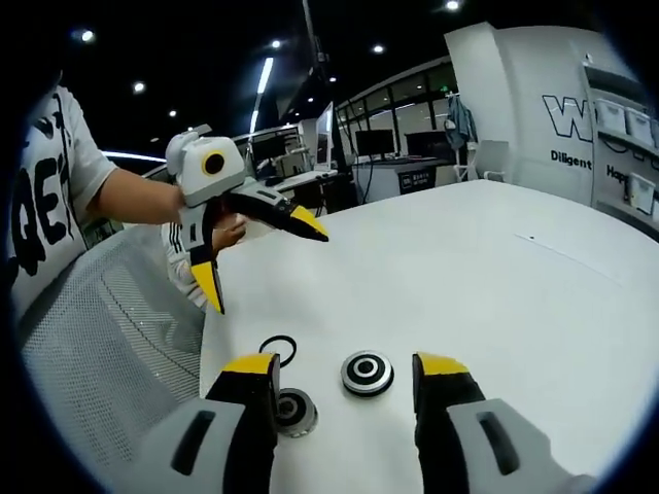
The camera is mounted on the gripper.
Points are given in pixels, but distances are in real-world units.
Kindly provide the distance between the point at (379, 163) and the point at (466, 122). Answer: 111.3 centimetres
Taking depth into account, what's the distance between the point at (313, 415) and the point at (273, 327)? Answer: 13.5 centimetres
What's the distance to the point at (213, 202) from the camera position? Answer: 21.7 centimetres
